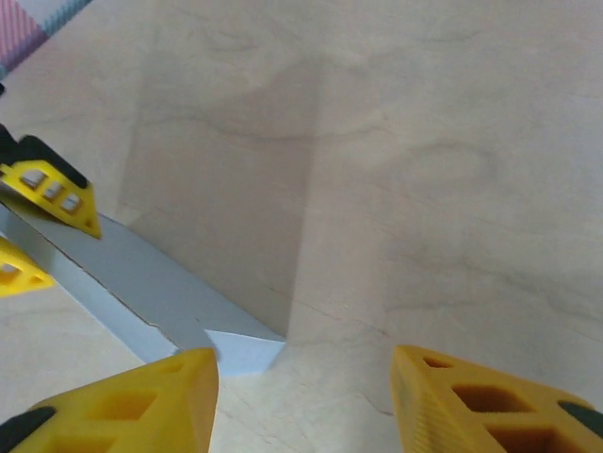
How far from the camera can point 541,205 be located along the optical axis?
0.944 feet

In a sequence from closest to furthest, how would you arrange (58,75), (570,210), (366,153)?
(570,210), (366,153), (58,75)

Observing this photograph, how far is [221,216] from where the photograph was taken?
35.0cm

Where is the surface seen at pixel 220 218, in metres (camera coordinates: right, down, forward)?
(-0.072, -0.009, 0.349)

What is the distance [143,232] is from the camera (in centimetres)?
36.2

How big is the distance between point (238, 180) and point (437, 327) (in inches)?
8.63

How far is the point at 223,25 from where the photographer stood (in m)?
0.468

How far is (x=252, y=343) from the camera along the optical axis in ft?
0.797

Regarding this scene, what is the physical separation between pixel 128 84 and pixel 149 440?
0.495 meters

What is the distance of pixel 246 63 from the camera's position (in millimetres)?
429

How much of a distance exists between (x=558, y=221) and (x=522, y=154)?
0.064 meters

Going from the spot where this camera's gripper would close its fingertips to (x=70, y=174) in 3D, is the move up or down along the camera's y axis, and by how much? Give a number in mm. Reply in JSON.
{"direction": "up", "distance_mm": 64}

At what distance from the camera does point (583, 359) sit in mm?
241

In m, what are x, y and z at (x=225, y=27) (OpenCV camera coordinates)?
(-0.091, -0.253, 0.465)

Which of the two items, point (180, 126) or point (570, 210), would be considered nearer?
point (570, 210)

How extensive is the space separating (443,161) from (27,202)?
1.010ft

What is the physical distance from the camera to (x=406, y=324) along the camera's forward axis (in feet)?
0.900

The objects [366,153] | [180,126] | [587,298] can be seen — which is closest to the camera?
[587,298]

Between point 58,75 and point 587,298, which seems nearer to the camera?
point 587,298

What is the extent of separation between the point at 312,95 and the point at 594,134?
0.251 meters

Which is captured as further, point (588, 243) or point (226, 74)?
point (226, 74)

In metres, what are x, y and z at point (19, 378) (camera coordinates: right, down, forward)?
(-0.247, 0.134, 0.326)

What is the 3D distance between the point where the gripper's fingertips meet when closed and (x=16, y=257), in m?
0.172

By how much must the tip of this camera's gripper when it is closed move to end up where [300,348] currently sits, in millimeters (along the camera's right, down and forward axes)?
(1, 58, 191)

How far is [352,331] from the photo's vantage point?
0.280m

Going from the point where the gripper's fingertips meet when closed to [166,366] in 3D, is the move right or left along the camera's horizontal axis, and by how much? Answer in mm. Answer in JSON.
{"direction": "left", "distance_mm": 30}

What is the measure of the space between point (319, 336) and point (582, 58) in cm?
34.3
